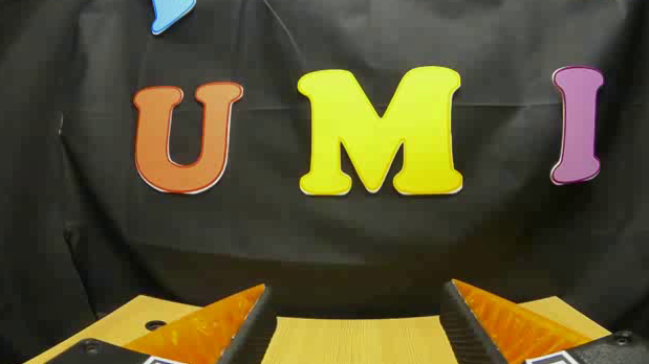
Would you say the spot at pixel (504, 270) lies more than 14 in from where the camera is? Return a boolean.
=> true
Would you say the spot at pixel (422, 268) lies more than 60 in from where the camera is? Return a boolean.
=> false
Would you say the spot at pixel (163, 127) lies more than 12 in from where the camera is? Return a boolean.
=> true
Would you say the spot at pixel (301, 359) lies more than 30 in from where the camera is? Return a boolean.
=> false
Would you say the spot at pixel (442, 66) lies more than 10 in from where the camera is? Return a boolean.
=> true
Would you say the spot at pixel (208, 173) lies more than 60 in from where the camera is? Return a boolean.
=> false
